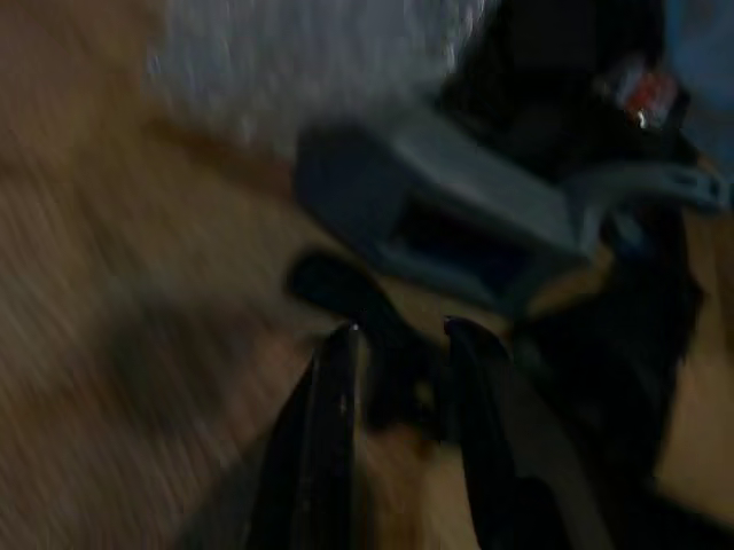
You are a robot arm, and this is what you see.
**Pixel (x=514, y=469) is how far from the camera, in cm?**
6.6

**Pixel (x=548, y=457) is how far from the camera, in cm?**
6.8

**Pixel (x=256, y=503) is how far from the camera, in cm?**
6.6

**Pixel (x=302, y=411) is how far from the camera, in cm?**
7.9

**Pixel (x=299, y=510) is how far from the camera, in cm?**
6.4

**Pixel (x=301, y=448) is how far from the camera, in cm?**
7.2

